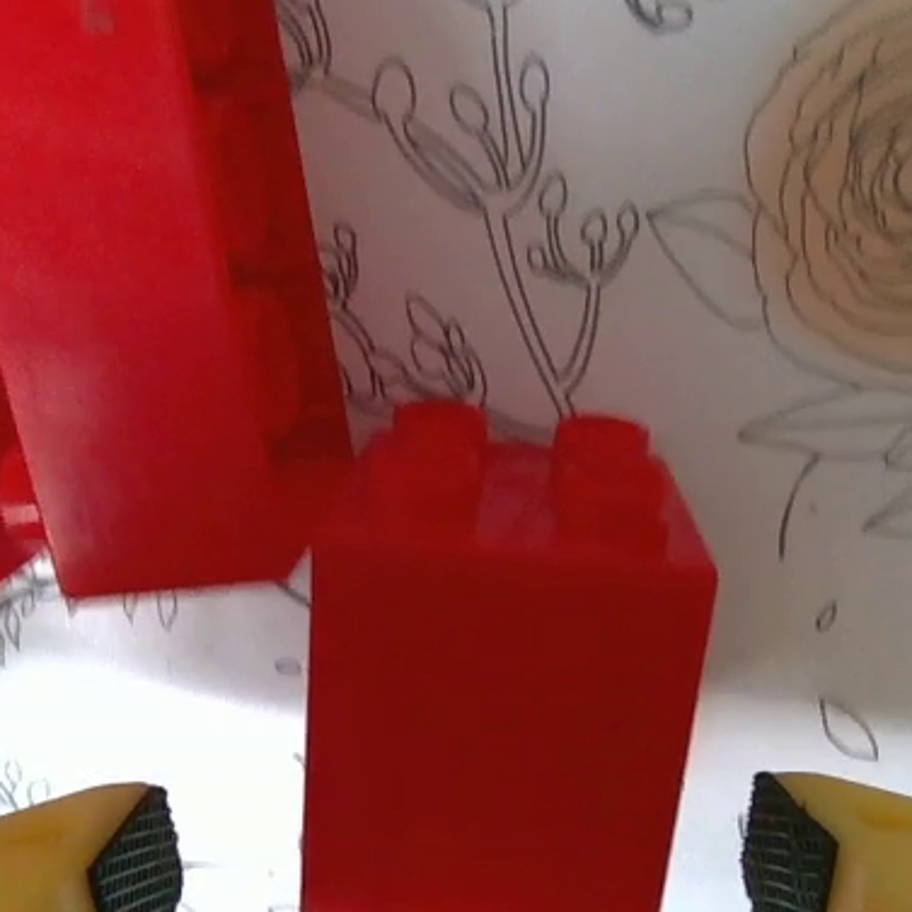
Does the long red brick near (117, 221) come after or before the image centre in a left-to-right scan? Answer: before
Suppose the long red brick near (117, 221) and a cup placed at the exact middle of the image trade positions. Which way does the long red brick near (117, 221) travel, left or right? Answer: right
